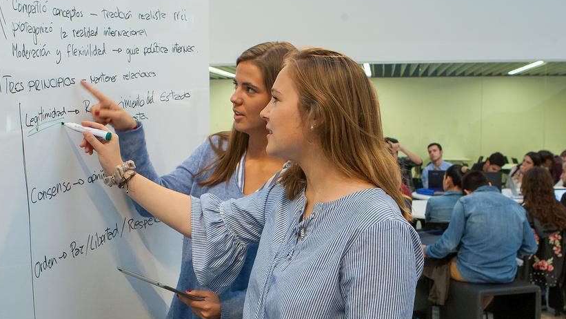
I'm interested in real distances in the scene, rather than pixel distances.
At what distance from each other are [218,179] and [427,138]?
6005 mm

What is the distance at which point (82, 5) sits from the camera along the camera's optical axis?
1.44 metres

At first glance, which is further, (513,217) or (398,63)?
(398,63)

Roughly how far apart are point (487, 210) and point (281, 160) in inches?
103

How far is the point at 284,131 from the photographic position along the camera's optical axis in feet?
3.59

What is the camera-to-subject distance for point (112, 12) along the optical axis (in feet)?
5.09

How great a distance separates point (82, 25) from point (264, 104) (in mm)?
491

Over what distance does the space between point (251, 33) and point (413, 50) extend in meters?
1.92

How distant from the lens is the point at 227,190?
1575 millimetres

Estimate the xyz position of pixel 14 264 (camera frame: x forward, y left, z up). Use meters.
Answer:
(1.22, 0.57, -0.22)

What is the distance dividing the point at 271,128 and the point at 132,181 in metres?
0.44

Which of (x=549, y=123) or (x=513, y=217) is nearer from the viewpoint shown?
(x=513, y=217)

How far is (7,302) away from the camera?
3.93 feet

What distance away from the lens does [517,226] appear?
3866mm

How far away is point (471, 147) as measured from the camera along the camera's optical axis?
729 cm

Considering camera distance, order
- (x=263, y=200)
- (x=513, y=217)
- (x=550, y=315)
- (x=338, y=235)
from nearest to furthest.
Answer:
(x=338, y=235), (x=263, y=200), (x=513, y=217), (x=550, y=315)

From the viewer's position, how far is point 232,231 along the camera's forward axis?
4.44 ft

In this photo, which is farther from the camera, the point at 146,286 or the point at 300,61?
the point at 146,286

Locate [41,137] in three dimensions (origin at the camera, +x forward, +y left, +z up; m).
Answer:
(1.29, 0.54, 0.05)

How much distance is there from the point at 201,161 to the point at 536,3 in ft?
21.3

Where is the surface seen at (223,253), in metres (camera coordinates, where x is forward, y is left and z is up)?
(1.37, 0.14, -0.22)

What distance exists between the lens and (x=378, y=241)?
942mm

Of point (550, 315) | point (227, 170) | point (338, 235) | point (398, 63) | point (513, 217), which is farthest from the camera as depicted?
point (398, 63)
